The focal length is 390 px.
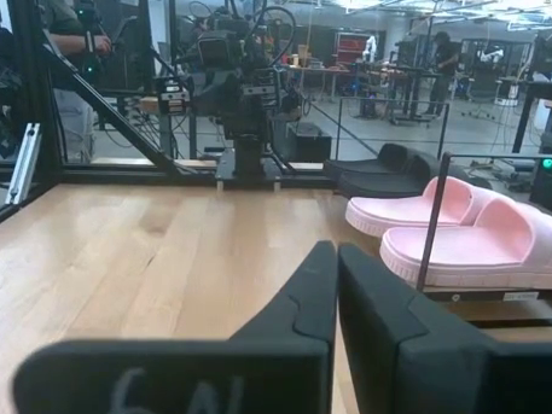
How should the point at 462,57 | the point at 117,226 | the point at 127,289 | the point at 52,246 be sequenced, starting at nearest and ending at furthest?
the point at 127,289 → the point at 52,246 → the point at 117,226 → the point at 462,57

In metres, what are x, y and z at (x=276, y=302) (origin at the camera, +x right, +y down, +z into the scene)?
(0.000, 0.018, 0.073)

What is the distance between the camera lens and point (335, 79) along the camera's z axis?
169.89 inches

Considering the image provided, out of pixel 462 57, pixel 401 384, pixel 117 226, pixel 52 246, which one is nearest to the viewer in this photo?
pixel 401 384

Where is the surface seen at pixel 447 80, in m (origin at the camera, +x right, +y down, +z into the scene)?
(1.901, -1.406, 4.203)

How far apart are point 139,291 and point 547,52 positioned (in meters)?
4.597

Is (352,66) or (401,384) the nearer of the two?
(401,384)

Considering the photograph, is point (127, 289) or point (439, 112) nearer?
point (127, 289)

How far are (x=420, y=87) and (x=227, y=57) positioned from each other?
4.196 m

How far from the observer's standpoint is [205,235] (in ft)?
1.829

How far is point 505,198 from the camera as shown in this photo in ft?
1.414

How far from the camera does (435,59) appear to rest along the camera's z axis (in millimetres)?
4174

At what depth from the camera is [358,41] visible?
13.932 ft

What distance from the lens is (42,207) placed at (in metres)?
0.633

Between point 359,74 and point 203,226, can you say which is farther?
point 359,74

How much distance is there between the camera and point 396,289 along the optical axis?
0.256 ft

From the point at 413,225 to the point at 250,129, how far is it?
15.13 inches

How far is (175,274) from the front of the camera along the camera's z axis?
0.464 metres

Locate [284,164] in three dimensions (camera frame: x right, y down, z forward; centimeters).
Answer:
(1.8, -8.5, 79.5)

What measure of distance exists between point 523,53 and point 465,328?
4.944 metres

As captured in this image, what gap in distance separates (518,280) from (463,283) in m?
0.063

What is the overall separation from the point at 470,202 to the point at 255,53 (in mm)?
388

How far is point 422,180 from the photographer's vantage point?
1.865 ft
